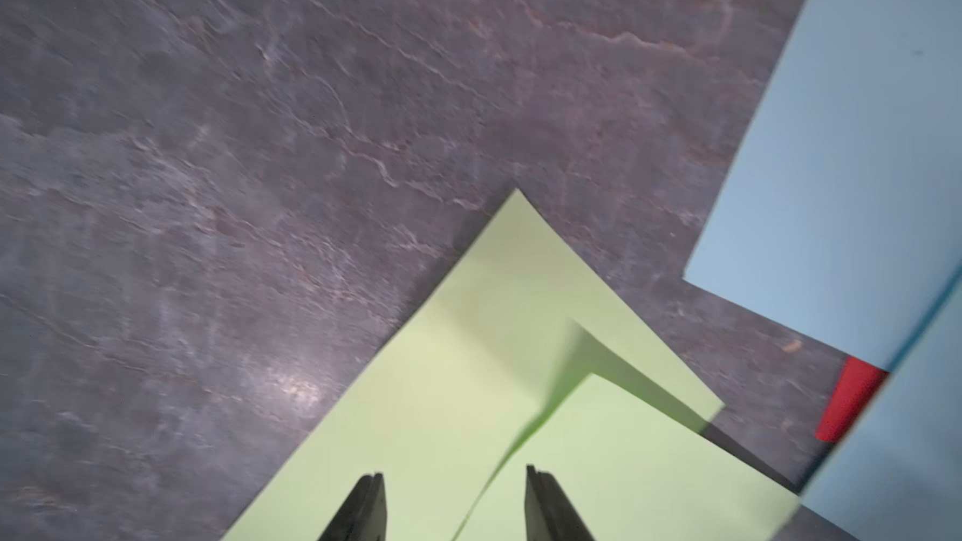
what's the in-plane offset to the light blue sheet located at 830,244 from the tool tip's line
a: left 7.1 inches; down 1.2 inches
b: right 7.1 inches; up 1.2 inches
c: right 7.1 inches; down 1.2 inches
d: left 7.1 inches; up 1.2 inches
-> b
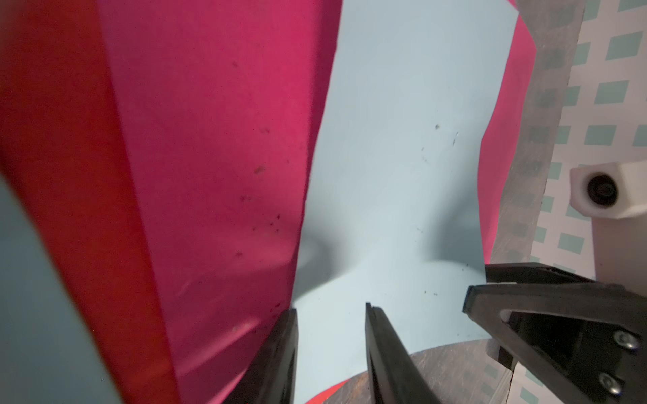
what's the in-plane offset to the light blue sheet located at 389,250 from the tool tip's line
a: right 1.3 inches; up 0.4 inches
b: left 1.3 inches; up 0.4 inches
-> a
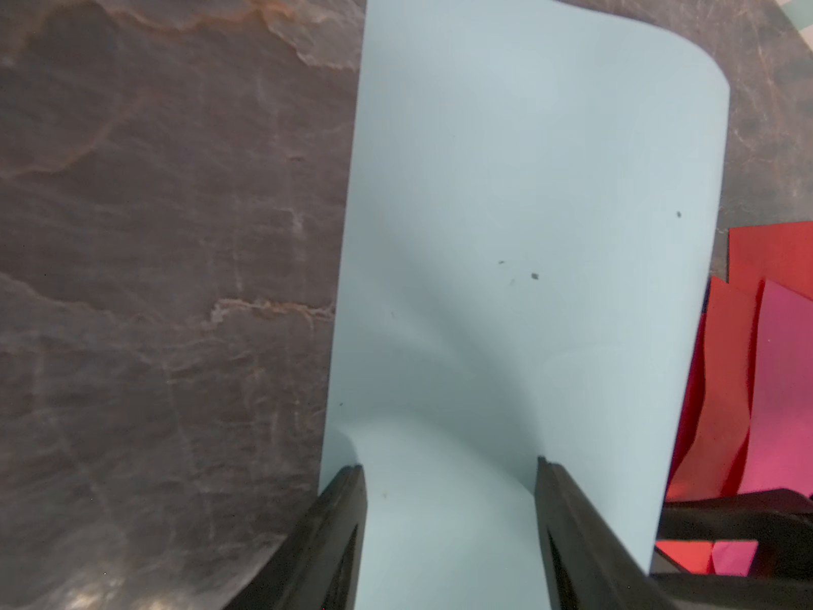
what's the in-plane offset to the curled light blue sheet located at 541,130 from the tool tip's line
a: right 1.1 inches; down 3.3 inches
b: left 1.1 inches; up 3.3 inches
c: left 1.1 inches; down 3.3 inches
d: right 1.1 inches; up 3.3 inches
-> d
